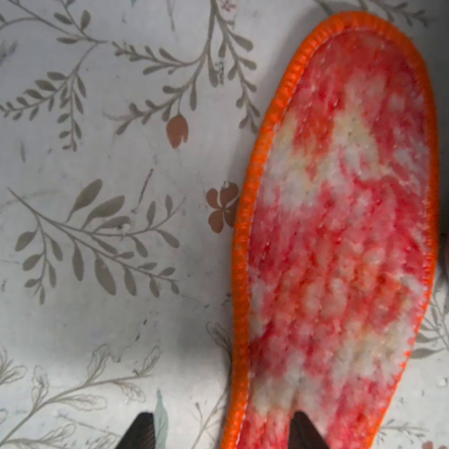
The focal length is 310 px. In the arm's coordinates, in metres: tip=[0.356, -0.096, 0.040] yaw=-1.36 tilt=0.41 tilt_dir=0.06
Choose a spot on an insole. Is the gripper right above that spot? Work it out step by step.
Insole: at (334, 242)
Spot straight below the gripper: (215, 387)
Error right in the image ≈ 0.042 m
Error up in the image ≈ 0.053 m
Image right, in the arm's axes = (cos(yaw), sin(yaw)) = (cos(-1.36), sin(-1.36)) = (0.209, -0.978)
Image up, in the arm's axes = (-sin(yaw), cos(yaw)) = (0.978, 0.209)
Move = error right × image right + error up × image up = 0.042 × (0.209, -0.978) + 0.053 × (0.978, 0.209) = (0.061, -0.030) m
Target = tip + move = (0.356, -0.096) + (0.061, -0.030) = (0.417, -0.126) m
Length of the move = √(0.061² + (-0.030)²) = 0.068 m
Lined up (within 0.02 m)? 0.068 ≥ 0.02, so no
